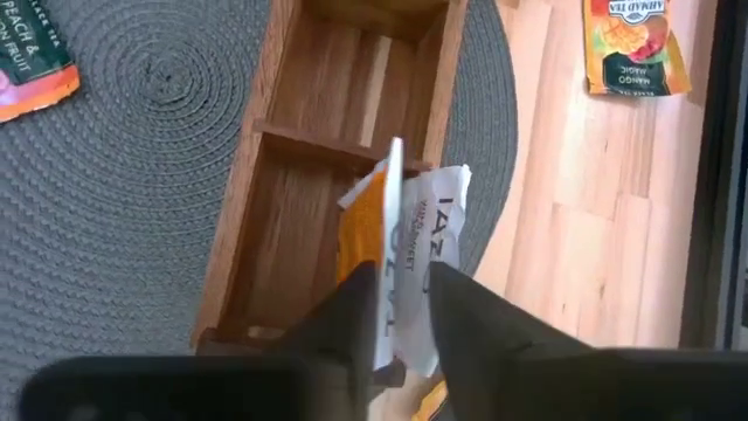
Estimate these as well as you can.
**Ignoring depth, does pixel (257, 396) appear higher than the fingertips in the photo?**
Nope.

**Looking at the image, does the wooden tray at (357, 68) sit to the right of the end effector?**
nope

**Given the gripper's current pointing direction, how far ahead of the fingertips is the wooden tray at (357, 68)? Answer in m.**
Approximately 0.111 meters.

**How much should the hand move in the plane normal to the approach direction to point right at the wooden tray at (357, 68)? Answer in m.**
0.018 meters left, 0.057 meters up.

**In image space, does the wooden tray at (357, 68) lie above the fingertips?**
Yep.

